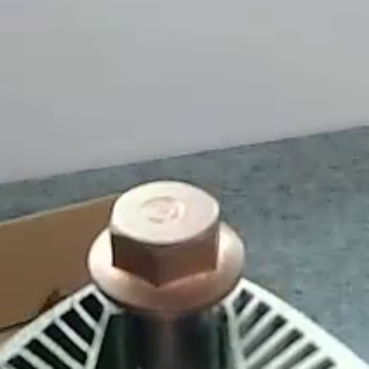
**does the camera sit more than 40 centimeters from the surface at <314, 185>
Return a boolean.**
true

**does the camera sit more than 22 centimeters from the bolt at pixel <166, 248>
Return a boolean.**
false

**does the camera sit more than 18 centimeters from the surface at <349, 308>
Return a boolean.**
true

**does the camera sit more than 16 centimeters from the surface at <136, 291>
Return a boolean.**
false

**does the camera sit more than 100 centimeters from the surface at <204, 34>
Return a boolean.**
false

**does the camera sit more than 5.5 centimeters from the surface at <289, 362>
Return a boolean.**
true

